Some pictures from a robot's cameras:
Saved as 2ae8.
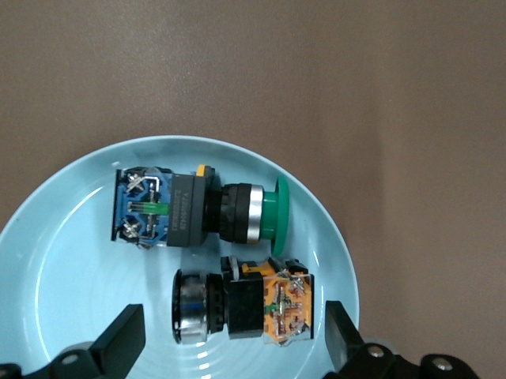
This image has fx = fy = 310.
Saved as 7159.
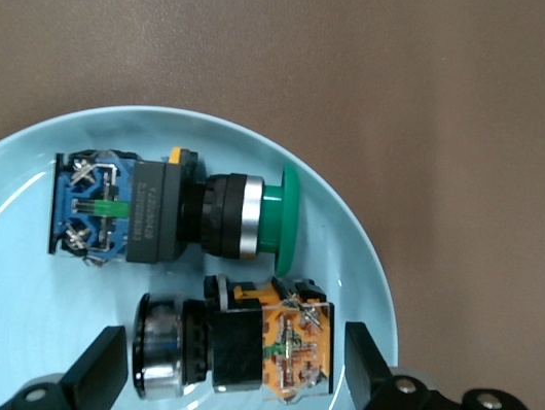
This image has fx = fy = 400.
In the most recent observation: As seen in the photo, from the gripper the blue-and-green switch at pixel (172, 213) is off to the left.
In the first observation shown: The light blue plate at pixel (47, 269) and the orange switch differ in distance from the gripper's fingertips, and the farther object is the light blue plate.
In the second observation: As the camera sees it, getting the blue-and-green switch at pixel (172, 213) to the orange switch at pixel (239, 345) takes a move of 0.021 m to the right, 0.044 m down and 0.005 m forward.
